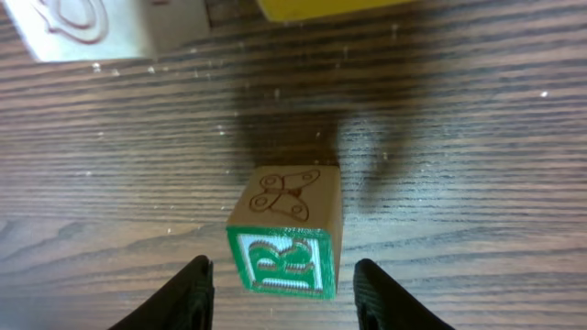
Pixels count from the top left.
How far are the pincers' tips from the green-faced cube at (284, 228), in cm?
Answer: 2.3
